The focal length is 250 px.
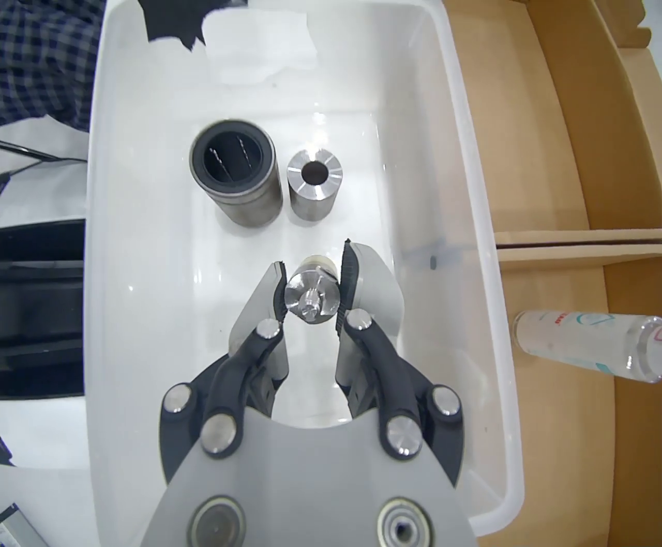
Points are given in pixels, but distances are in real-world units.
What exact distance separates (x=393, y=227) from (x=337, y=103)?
0.12 meters

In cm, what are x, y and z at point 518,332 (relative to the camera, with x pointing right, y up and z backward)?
(17.0, -6.1, -20.4)

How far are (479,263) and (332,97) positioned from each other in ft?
0.60

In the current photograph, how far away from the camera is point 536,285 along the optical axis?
0.712 feet

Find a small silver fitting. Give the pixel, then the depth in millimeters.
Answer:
(313, 296), 106 millimeters

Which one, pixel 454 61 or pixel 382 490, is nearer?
pixel 382 490

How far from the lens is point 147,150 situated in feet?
0.53

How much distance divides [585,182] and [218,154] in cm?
34.4

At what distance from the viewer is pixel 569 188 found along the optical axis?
0.760 feet

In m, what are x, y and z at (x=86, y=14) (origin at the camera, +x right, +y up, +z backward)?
(-0.362, 0.379, -0.322)

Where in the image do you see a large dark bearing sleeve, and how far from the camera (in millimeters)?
[236,171], 179 millimeters

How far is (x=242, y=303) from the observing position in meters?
0.20

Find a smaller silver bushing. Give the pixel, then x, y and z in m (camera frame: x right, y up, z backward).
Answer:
(313, 184), at (-0.007, 0.054, -0.173)

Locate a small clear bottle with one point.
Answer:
[584, 340]

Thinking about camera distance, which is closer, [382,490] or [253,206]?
[382,490]

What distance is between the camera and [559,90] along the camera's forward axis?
242 millimetres

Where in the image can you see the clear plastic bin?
(466,217)

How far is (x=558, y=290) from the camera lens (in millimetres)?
218

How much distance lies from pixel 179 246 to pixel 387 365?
0.19m

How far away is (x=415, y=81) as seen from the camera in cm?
16.2

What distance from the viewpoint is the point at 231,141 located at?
15.5 cm

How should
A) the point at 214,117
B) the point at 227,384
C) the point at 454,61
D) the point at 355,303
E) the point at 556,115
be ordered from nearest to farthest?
the point at 227,384 → the point at 355,303 → the point at 454,61 → the point at 214,117 → the point at 556,115
